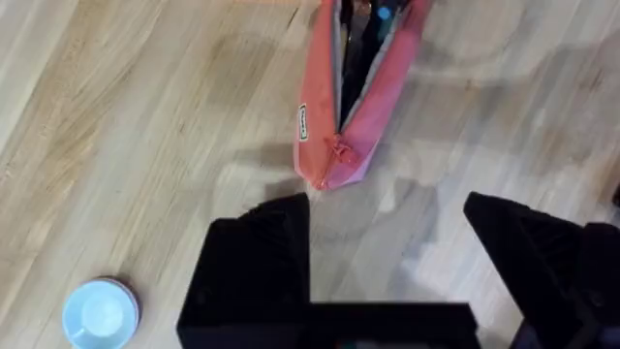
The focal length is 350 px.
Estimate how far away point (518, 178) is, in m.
0.392
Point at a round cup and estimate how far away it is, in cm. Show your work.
Position in the image: (100, 312)
Endpoints: (62, 313), (139, 313)
Size in the image = 139 - 62 = 77 px
True size ≈ 8.3 cm
Distance from the camera = focal length * true size / size in the image = 350 * 8.3 / 77 = 37.7 cm
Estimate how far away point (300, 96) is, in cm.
36.5
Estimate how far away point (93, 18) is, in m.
0.403
